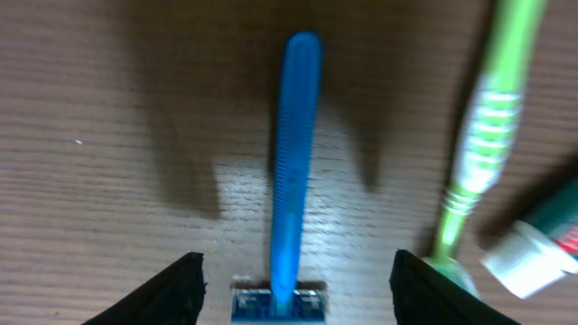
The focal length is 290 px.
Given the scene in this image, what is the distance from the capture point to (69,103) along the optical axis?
0.090m

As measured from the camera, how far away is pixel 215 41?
0.085 meters

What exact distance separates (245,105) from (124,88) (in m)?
0.037

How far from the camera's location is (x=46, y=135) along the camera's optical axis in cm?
9.4

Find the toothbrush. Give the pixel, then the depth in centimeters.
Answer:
(483,135), 9.6 centimeters

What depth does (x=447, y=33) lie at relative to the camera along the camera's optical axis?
0.087 meters

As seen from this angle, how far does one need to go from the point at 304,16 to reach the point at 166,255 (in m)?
0.102

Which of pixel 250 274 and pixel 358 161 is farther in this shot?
pixel 250 274

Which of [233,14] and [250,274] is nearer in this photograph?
[233,14]

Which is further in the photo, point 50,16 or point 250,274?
point 250,274

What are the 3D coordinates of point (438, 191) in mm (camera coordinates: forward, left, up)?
(112, -57, -11)

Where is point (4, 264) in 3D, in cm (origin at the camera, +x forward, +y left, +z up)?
(11.6, 11.4, -4.1)

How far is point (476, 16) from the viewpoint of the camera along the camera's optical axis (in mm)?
86

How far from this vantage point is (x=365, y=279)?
5.15 inches

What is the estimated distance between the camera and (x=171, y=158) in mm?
100

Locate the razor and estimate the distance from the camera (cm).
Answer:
(291, 181), 9.6 cm

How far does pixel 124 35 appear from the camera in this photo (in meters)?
0.083

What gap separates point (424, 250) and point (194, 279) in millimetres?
94

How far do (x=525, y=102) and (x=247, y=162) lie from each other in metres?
0.097
